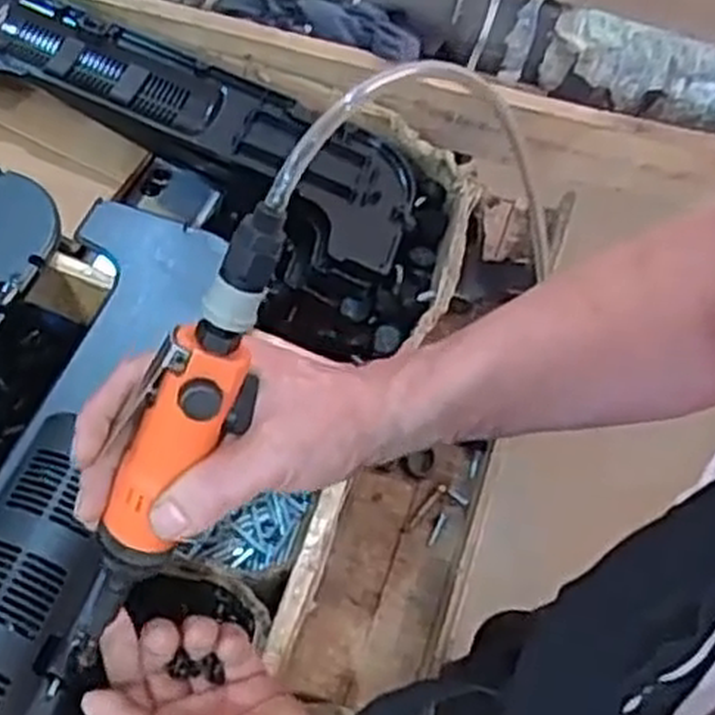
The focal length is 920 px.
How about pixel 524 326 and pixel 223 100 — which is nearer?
pixel 524 326

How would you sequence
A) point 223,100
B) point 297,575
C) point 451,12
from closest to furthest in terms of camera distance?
point 297,575 < point 223,100 < point 451,12

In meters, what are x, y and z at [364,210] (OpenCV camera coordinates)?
(0.002, -0.141, 0.871)

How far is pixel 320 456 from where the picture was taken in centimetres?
44.1

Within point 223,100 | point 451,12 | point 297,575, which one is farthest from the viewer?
point 451,12

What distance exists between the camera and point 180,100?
884mm

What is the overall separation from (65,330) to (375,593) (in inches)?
14.45

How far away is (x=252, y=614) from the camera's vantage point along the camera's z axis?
2.263 ft

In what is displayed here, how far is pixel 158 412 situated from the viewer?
428mm

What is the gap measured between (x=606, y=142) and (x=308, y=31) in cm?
32.8

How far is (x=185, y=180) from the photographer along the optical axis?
89.7 cm

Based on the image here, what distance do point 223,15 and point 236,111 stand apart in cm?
13.3

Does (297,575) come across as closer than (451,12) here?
Yes

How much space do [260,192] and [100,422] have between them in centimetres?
48.3

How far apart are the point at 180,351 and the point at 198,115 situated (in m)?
0.513

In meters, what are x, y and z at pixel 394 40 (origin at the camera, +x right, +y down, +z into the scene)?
(0.035, -0.337, 0.967)

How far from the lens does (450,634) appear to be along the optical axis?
2.690 ft

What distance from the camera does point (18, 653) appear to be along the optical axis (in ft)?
1.742

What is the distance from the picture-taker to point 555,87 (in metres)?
1.018

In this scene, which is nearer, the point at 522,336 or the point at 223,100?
the point at 522,336

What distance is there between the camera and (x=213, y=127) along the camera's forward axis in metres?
0.860

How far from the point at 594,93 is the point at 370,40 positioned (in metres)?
0.247

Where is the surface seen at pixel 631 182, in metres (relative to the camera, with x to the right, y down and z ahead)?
(0.284, -0.194, 1.048)
